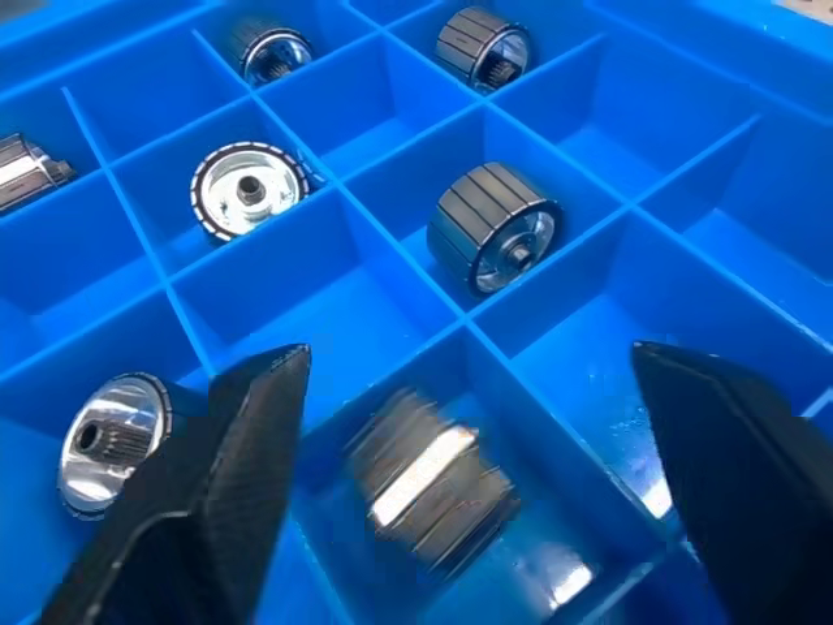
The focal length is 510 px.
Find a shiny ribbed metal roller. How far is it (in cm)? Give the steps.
Pixel: (492, 227)
Edge pixels: (451, 273), (532, 185)
Span in pixels = √((532 - 451)² + (273 - 185)²) = 120 px
True span ≈ 3.1 cm
Depth = focal length · true span / span in pixels = 510 · 3.1 / 120 = 13.2 cm
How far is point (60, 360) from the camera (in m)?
0.118
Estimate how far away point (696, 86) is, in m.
0.144
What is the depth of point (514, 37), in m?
0.176
